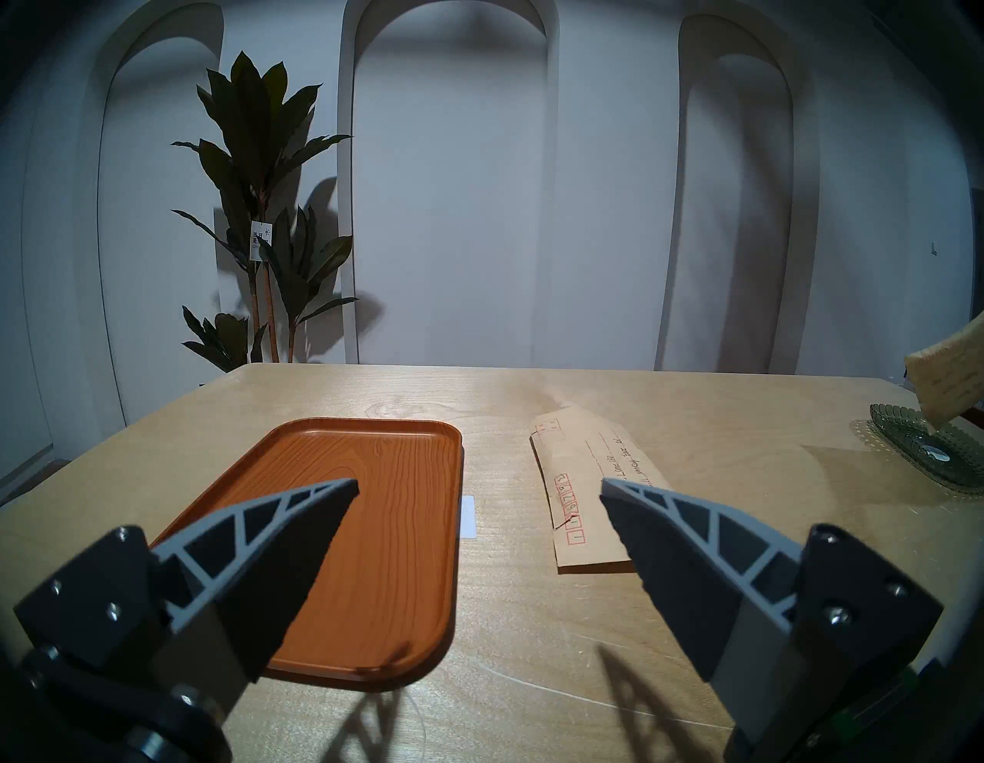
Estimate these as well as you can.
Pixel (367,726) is 0.0 centimetres above the table.
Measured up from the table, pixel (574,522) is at 1.5 centimetres.
